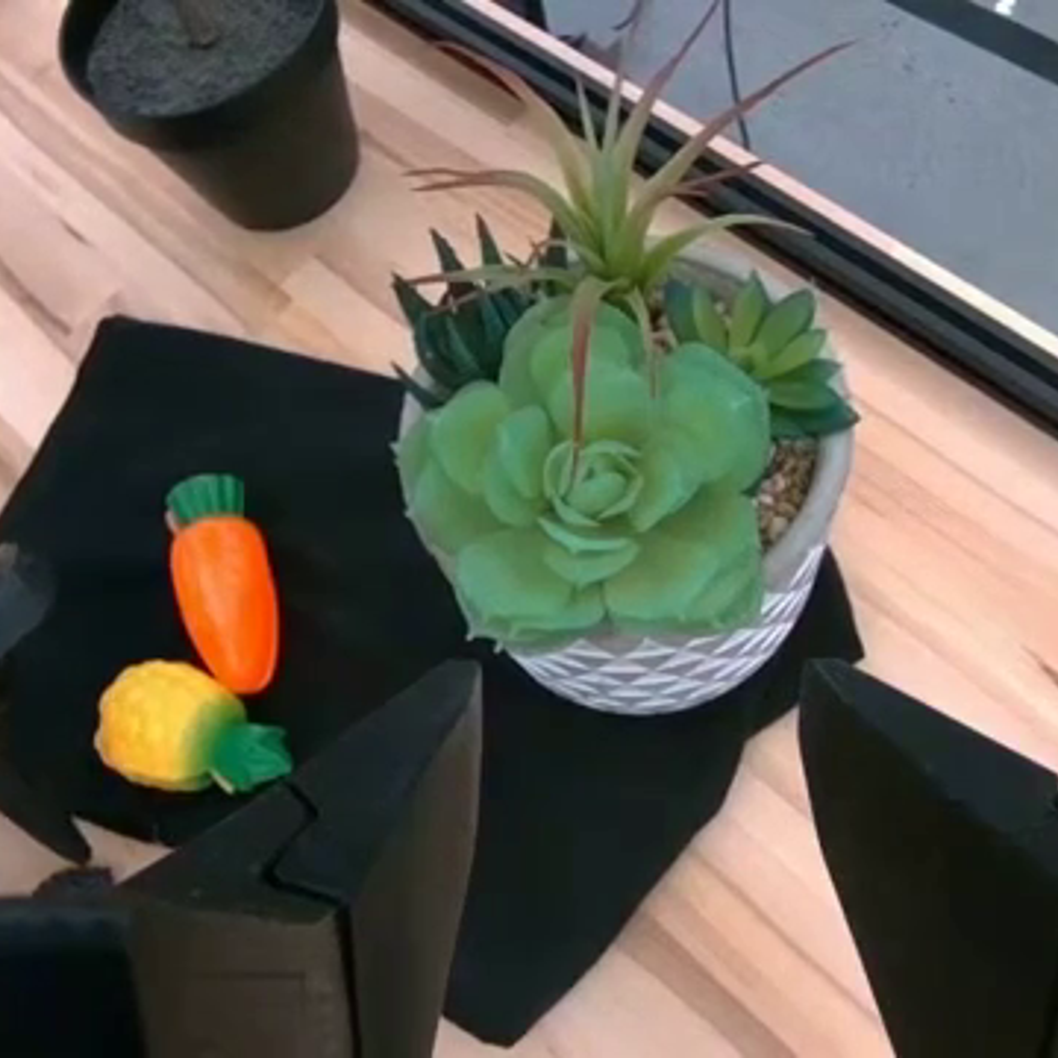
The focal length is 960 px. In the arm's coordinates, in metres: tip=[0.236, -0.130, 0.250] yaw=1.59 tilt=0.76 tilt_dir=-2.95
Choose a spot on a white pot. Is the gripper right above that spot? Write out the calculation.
White pot: at (650, 674)
Going straight down, the gripper lands at: (713, 858)
Offset right in the picture ~ -0.015 m
Offset up in the picture ~ 0.050 m
Picture right, in the arm's axes = (cos(yaw), sin(yaw)) = (cos(1.59), sin(1.59)) = (-0.019, 1.000)
Picture up, in the arm's axes = (-sin(yaw), cos(yaw)) = (-1.000, -0.019)
Move = offset right * picture right + offset up * picture up = -0.015 * (-0.019, 1.000) + 0.050 * (-1.000, -0.019) = (-0.050, -0.016) m
New position = tip + move = (0.236, -0.130) + (-0.050, -0.016) = (0.186, -0.146) m
Length of the move = sqrt((-0.050)**2 + (-0.016)**2) = 0.052 m
Lined up (within 0.02 m)? 0.052 >= 0.02, so no
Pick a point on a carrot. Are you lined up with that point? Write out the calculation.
Carrot: at (224, 589)
Going straight down, the gripper lands at: (713, 858)
Offset right in the picture ~ -0.188 m
Offset up in the picture ~ 0.102 m
Picture right, in the arm's axes = (cos(yaw), sin(yaw)) = (cos(1.59), sin(1.59)) = (-0.019, 1.000)
Picture up, in the arm's axes = (-sin(yaw), cos(yaw)) = (-1.000, -0.019)
Move = offset right * picture right + offset up * picture up = -0.188 * (-0.019, 1.000) + 0.102 * (-1.000, -0.019) = (-0.098, -0.190) m
New position = tip + move = (0.236, -0.130) + (-0.098, -0.190) = (0.138, -0.320) m
Length of the move = sqrt((-0.098)**2 + (-0.190)**2) = 0.214 m
Lined up (within 0.02 m)? 0.214 >= 0.02, so no
